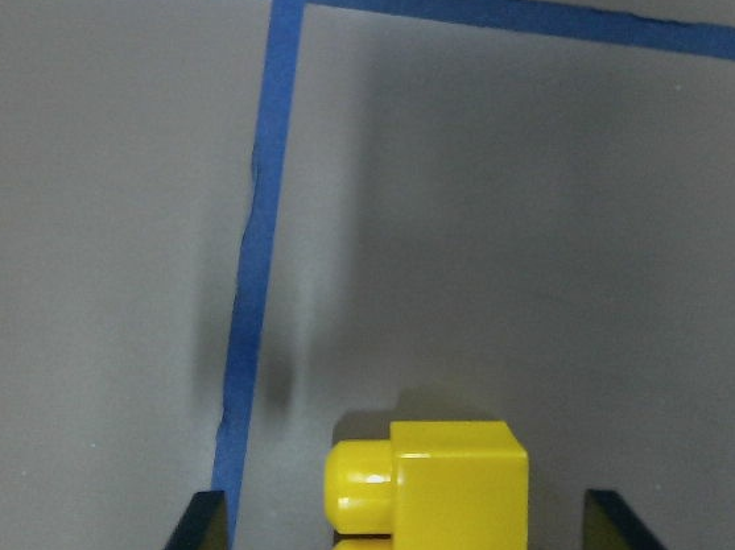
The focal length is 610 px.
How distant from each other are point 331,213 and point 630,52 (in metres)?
0.106

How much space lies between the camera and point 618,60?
19.2cm

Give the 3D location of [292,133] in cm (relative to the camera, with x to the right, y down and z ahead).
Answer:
(-2.4, -4.5, 19.4)

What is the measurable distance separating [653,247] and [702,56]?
6.1 cm

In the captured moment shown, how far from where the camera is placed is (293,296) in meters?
0.197

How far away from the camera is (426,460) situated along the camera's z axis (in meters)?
0.169

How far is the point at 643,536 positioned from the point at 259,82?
160mm

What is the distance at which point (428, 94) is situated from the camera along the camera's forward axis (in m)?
0.193

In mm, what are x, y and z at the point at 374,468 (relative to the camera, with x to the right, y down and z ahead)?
(2, 55, 174)

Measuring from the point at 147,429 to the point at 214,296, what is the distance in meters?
0.049

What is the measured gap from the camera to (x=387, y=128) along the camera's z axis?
0.194m

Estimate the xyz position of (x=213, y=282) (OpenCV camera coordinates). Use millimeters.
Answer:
(-50, 3, 197)

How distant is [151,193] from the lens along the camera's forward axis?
19.5 cm

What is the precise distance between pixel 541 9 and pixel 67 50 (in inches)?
5.84

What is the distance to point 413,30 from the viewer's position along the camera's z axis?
19.2cm

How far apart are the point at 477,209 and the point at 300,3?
0.085 m

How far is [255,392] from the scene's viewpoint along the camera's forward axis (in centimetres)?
19.8

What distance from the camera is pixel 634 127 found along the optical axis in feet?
0.634
